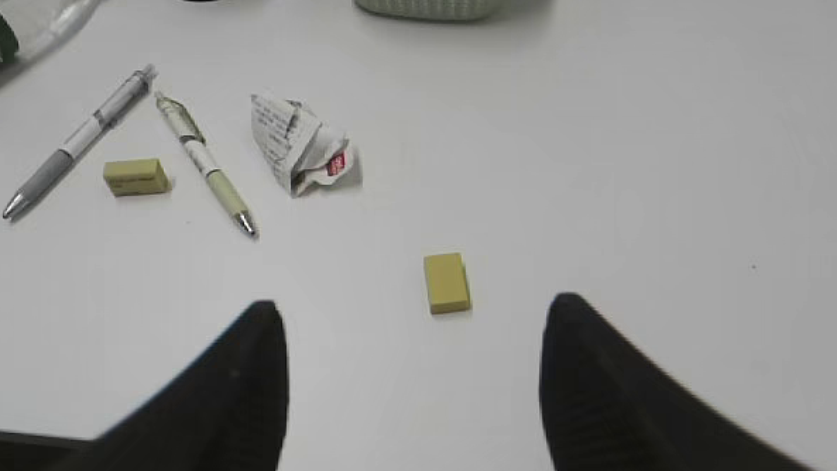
Query: So in this frame, is the gripper off to the left or the right of the silver pen at (105, 119)?
Result: Right
Query: The yellow eraser at (443, 268) is the destination. Which way should the silver pen at (105, 119) be pushed: left or right?
Result: Right
Query: Which way in the image, up or down, should the robot move the silver pen at (105, 119) to put it at the yellow eraser at (443, 268)?
Result: Down
